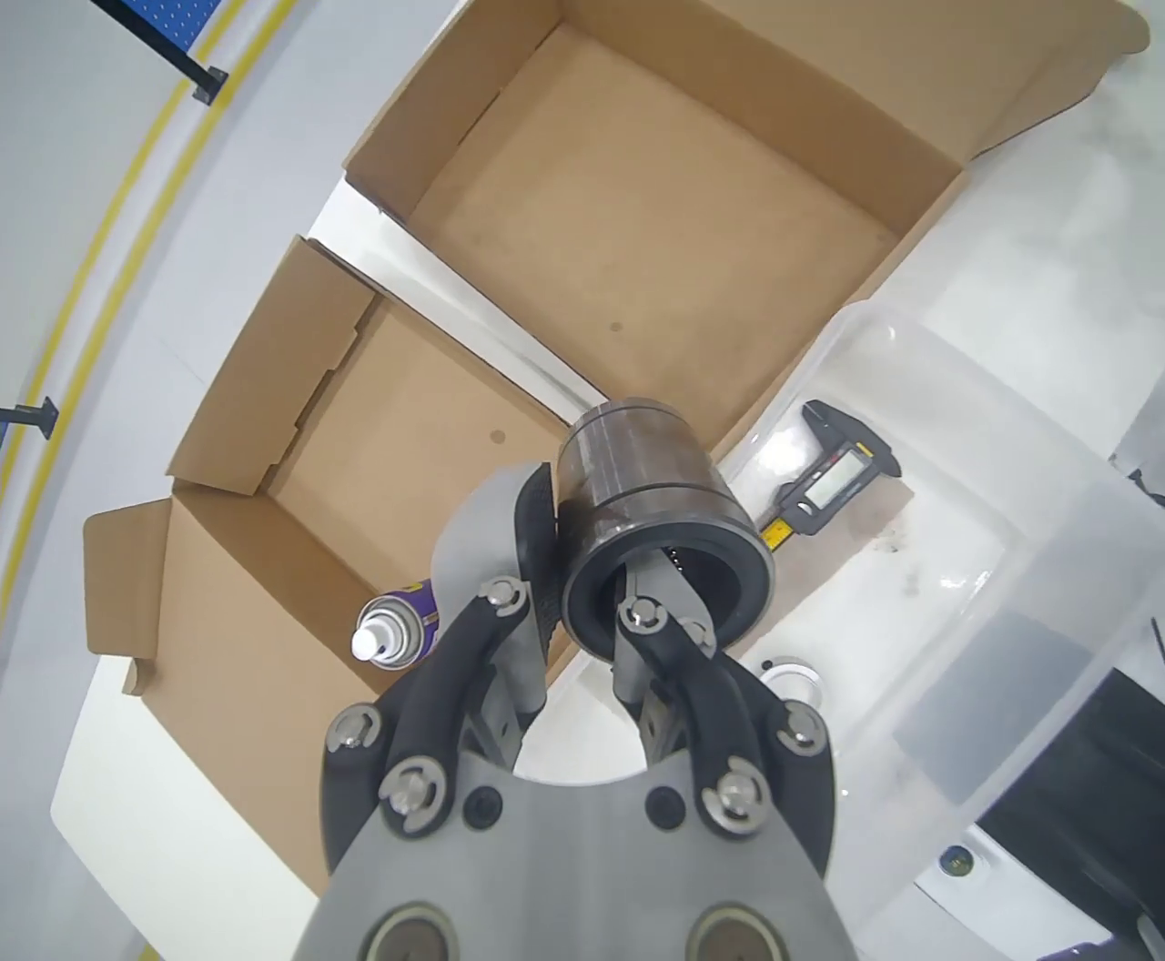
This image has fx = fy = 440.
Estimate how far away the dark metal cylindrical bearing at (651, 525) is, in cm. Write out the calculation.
Real span ≈ 4.9 cm
Edges: (557, 537), (748, 514)
Apparent span = √((748 − 557)² + (537 − 514)²) = 192 px
Depth = focal length × real span ÷ apparent span = 440 × 4.9 ÷ 192 = 11.2 cm
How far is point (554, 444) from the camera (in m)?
0.323
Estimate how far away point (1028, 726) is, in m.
0.186
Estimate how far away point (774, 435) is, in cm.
28.9
